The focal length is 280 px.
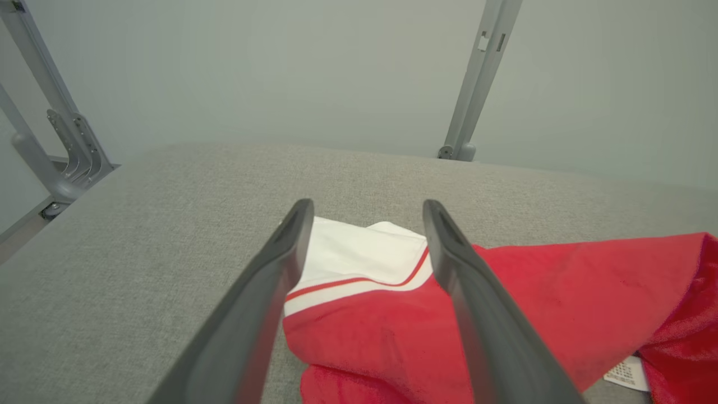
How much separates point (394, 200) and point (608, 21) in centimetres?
61.9

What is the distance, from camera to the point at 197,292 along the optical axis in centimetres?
21.1

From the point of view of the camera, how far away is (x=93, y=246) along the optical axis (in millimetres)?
241

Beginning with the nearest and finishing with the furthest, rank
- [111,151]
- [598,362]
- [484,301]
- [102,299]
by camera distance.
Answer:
[484,301], [598,362], [102,299], [111,151]

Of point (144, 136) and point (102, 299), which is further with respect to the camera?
point (144, 136)

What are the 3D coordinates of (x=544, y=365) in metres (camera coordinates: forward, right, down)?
(0.051, 0.035, 0.033)

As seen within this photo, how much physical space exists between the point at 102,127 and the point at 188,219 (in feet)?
2.318

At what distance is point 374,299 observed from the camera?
0.561 ft

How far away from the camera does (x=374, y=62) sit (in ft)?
1.929

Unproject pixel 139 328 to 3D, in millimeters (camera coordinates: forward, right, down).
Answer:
(188, -155, 96)

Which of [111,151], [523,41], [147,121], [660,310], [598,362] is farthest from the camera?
[111,151]

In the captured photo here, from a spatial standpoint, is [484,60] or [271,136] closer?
[484,60]

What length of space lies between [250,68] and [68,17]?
39.7cm

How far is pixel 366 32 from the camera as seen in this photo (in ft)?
1.815

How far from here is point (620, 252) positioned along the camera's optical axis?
0.200 metres

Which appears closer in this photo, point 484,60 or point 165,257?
point 165,257

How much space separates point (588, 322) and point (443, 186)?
0.664 ft

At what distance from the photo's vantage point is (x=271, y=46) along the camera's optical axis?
0.576 metres

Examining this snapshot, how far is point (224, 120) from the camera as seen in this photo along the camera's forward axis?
68.5cm

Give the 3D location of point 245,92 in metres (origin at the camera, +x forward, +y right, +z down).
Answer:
(0.639, -0.265, -0.239)

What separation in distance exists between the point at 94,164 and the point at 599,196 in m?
1.168

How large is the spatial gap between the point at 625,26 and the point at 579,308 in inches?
26.43

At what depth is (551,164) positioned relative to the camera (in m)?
0.735
